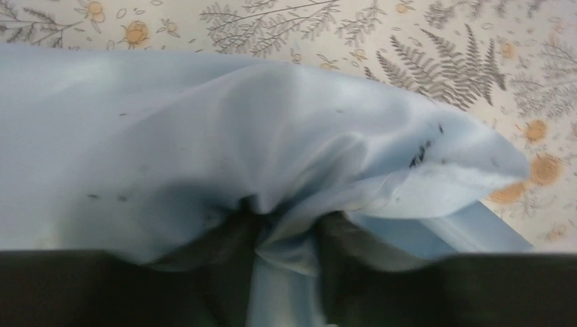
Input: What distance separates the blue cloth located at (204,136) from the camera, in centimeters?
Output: 14.2
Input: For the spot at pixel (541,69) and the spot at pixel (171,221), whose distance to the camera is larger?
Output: spot at pixel (541,69)
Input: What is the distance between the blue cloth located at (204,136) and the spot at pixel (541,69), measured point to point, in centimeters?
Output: 31.9
